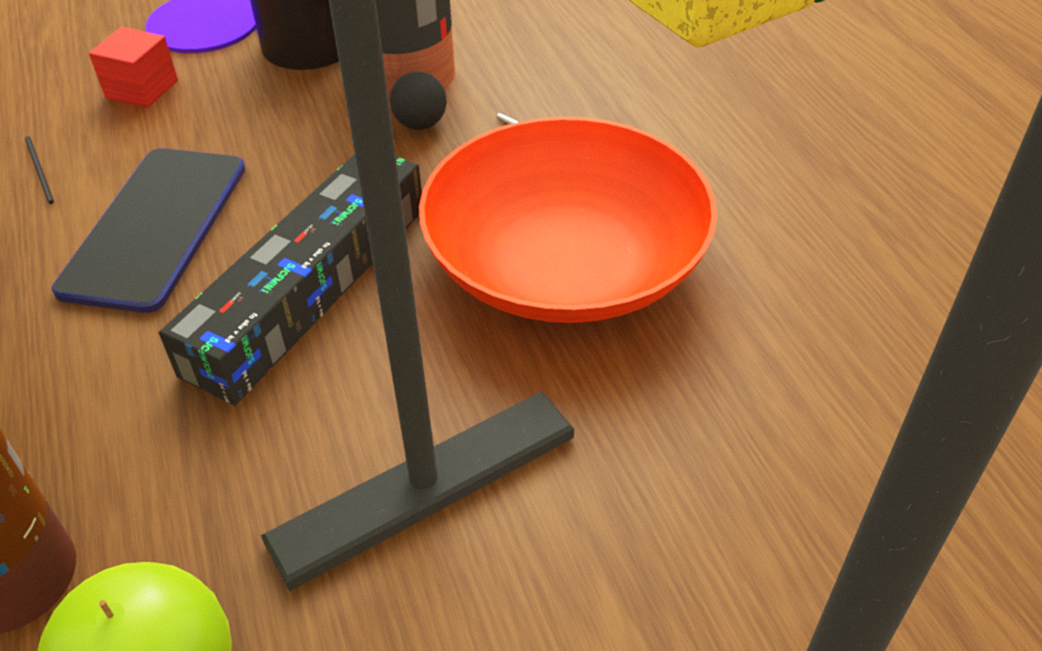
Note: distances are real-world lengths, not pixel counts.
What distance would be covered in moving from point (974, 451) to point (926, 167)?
1.885 ft

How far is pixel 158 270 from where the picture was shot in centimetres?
60.6

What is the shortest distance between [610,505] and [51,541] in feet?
0.851

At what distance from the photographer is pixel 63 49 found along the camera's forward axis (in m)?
0.794

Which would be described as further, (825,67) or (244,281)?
(825,67)

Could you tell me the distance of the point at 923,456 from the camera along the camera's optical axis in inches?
6.22

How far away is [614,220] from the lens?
2.087 ft

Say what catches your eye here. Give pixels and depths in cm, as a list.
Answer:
- cube (133, 67): 71.1 cm

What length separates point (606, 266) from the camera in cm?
60.8

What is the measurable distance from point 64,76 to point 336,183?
0.985ft

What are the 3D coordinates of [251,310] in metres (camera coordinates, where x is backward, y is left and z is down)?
(-0.539, 0.144, -0.008)

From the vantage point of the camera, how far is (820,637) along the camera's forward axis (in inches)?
8.31

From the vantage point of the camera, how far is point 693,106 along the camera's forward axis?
0.728m

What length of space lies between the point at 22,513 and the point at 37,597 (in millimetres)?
50

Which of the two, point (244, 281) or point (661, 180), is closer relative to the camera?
point (244, 281)

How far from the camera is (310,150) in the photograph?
0.698m

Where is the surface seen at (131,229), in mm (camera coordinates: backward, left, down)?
(-632, 244, -60)

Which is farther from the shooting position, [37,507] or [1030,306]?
[37,507]
